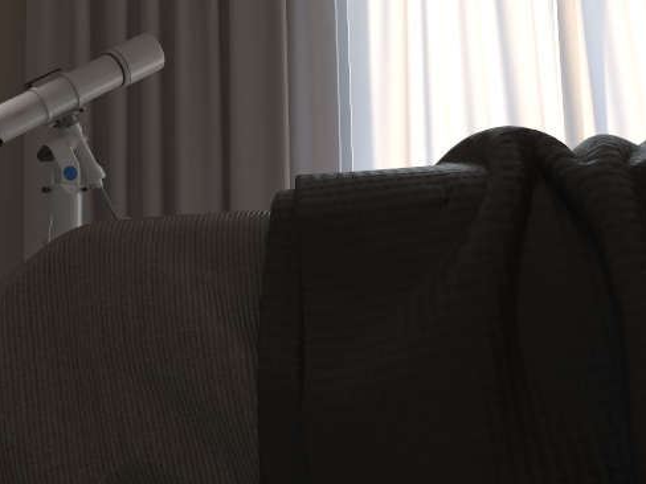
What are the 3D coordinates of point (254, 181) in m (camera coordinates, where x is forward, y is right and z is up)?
(3.79, -0.22, 0.20)

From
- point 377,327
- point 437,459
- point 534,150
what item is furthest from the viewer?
point 534,150

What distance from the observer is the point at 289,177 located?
379cm

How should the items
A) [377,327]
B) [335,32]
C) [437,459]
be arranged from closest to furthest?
1. [437,459]
2. [377,327]
3. [335,32]

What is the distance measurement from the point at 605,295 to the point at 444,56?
3393mm

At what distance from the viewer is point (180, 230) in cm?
72

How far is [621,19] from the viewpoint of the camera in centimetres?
392

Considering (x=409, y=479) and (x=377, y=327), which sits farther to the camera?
(x=377, y=327)

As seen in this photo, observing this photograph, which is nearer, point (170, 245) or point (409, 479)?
point (409, 479)

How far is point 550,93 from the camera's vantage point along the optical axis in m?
3.98

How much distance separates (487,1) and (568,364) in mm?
3551

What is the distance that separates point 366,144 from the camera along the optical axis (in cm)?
394

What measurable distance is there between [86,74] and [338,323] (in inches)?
110

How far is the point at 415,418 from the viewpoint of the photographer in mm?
596

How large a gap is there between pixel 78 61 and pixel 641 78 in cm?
191

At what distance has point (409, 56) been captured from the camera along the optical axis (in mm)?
3988

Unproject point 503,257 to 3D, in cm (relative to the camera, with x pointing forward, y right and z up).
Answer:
(63, 10, -1)

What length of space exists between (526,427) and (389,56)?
3.40m

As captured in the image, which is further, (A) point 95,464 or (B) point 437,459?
(A) point 95,464

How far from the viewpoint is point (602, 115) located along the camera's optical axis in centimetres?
396

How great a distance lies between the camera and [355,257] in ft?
2.17

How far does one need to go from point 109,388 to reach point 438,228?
0.67ft

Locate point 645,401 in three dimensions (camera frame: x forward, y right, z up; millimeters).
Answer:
(557, 155, -76)
